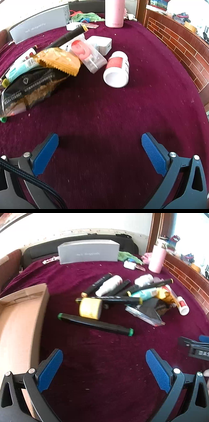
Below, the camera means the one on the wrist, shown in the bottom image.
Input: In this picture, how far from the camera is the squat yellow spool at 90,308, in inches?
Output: Approx. 6.9 in.
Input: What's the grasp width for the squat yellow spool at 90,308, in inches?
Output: Approx. 1.7 in.
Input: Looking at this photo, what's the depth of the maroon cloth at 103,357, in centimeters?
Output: Approx. 14.8 cm.
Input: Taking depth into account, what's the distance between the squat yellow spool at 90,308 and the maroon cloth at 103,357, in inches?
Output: Approx. 3.5 in.
